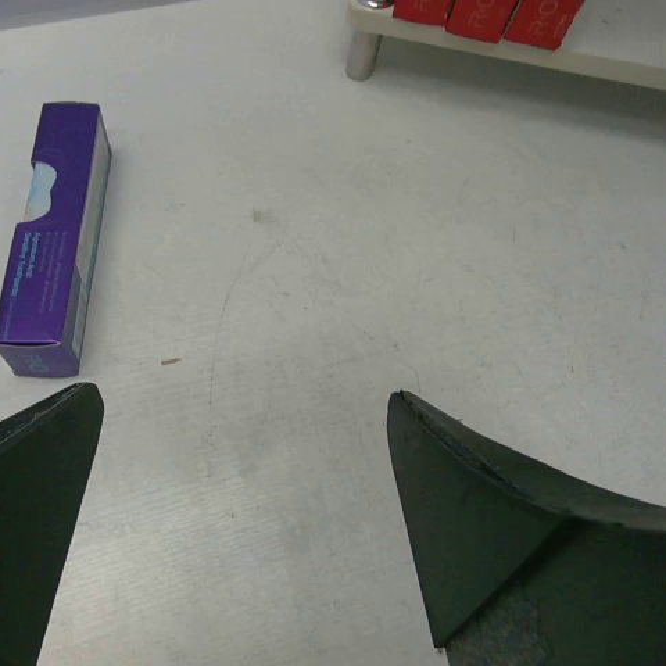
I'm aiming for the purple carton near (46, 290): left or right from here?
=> Left
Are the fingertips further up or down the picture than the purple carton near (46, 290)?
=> Down
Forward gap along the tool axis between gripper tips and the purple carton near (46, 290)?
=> 135 millimetres
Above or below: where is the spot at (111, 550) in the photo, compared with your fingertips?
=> Below
